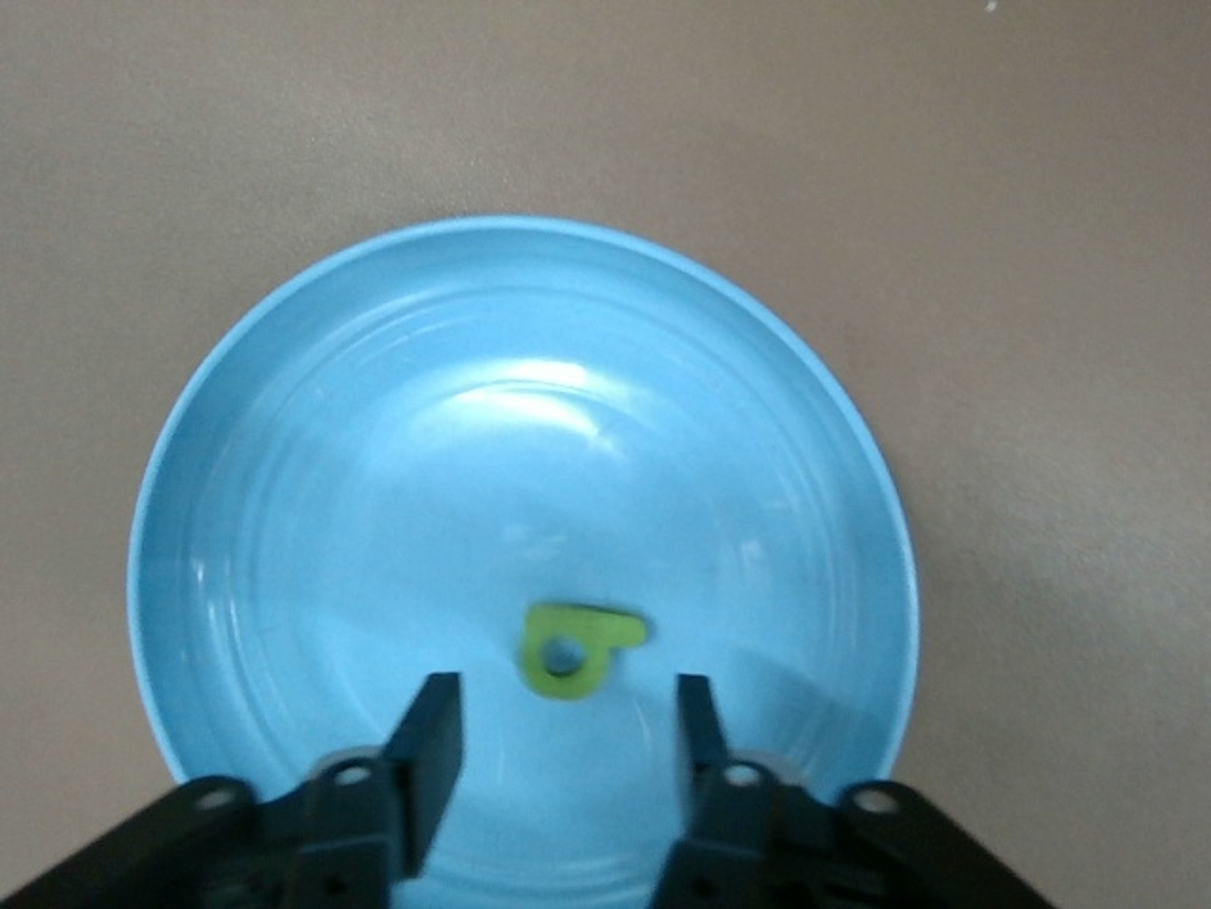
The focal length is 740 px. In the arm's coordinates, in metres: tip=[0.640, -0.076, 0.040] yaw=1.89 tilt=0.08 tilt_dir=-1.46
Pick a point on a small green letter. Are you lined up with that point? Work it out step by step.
Small green letter: at (574, 650)
Where the gripper would land: (582, 686)
Offset right in the image ≈ -0.002 m
Offset up in the image ≈ 0.009 m
Image right, in the arm's axes = (cos(yaw), sin(yaw)) = (cos(1.89), sin(1.89)) = (-0.314, 0.949)
Image up, in the arm's axes = (-sin(yaw), cos(yaw)) = (-0.949, -0.314)
Move = offset right × image right + offset up × image up = -0.002 × (-0.314, 0.949) + 0.009 × (-0.949, -0.314) = (-0.008, -0.005) m
Target = tip + move = (0.640, -0.076) + (-0.008, -0.005) = (0.632, -0.081) m
Length of the move = √((-0.008)² + (-0.005)²) = 0.009 m
Lined up (within 0.02 m)? 0.009 < 0.02, so yes
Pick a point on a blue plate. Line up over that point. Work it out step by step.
Blue plate: at (286, 533)
Where the gripper would land: (582, 686)
Offset right in the image ≈ -0.081 m
Offset up in the image ≈ 0.042 m
Image right, in the arm's axes = (cos(yaw), sin(yaw)) = (cos(1.89), sin(1.89)) = (-0.314, 0.949)
Image up, in the arm's axes = (-sin(yaw), cos(yaw)) = (-0.949, -0.314)
Move = offset right × image right + offset up × image up = -0.081 × (-0.314, 0.949) + 0.042 × (-0.949, -0.314) = (-0.014, -0.090) m
Target = tip + move = (0.640, -0.076) + (-0.014, -0.090) = (0.626, -0.166) m
Length of the move = √((-0.014)² + (-0.090)²) = 0.091 m
Already lined up (within 0.02 m)? 0.091 ≥ 0.02, so no
